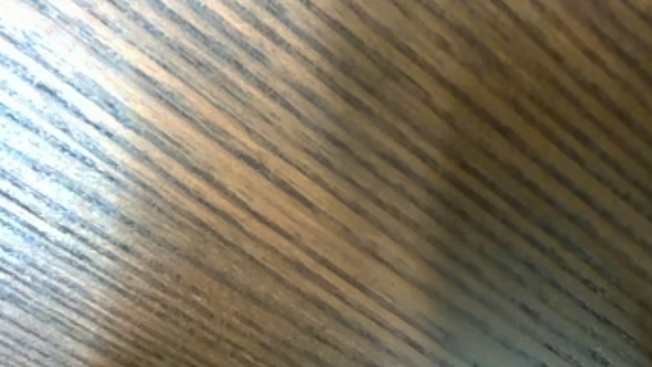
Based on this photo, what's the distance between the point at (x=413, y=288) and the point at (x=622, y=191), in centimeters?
3.2 centimetres
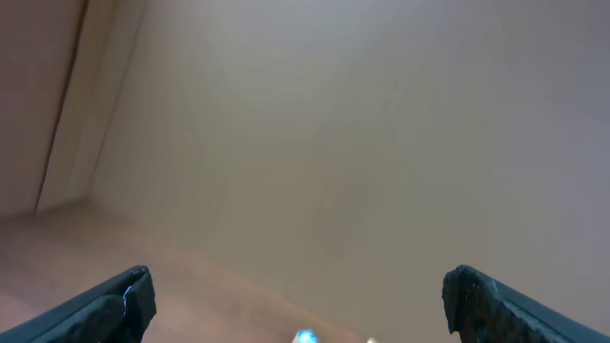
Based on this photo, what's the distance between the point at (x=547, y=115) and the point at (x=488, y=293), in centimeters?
59.0 centimetres
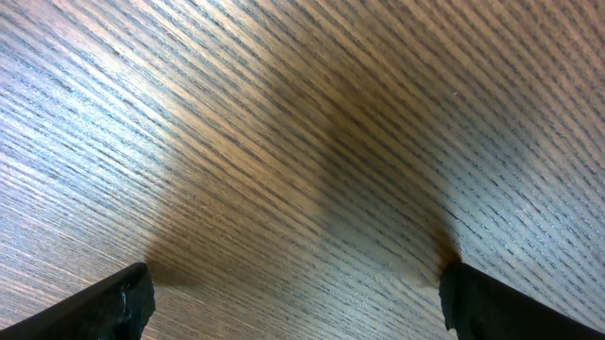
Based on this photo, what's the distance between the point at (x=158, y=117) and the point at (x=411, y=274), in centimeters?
8.8 centimetres
